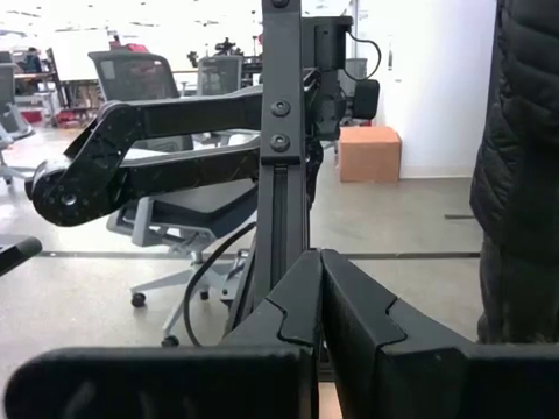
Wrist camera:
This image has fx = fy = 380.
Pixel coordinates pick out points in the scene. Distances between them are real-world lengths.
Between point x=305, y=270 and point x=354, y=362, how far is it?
Approx. 0.024 m
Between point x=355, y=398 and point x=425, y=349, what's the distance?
Approx. 0.025 m
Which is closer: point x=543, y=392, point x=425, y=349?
Point x=543, y=392
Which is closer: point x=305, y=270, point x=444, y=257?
Point x=305, y=270
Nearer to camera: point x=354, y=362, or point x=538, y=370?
Point x=538, y=370
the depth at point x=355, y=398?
Approx. 0.072 m
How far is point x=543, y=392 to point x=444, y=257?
Approx. 2.080 m
